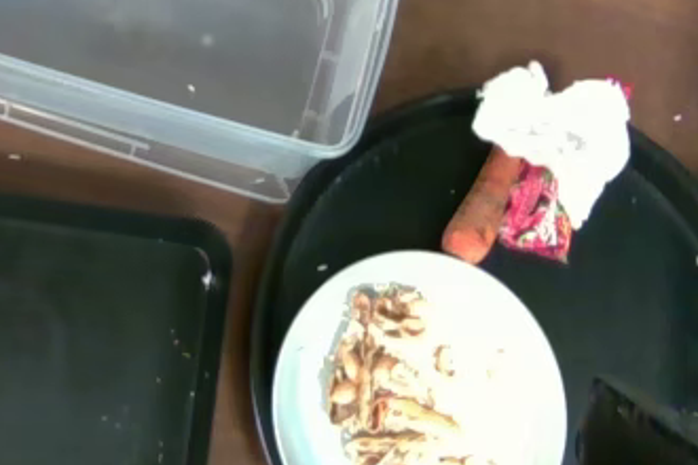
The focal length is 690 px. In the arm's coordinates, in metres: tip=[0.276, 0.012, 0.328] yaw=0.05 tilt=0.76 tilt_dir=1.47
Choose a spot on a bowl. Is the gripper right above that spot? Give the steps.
Bowl: at (487, 311)
Spot straight below the gripper: (168, 391)
Error right in the picture ≈ 0.205 m
Error up in the picture ≈ 0.052 m
Picture right, in the arm's axes = (cos(yaw), sin(yaw)) = (cos(0.05), sin(0.05)) = (0.999, 0.050)
Picture up, in the arm's axes = (-sin(yaw), cos(yaw)) = (-0.050, 0.999)
Move = error right * picture right + error up * picture up = 0.205 * (0.999, 0.050) + 0.052 * (-0.050, 0.999) = (0.202, 0.062) m
New position = tip + move = (0.276, 0.012) + (0.202, 0.062) = (0.478, 0.074) m
Distance to move = sqrt(0.202^2 + 0.062^2) = 0.211 m
Lined up (within 0.02 m)? 0.211 >= 0.02, so no
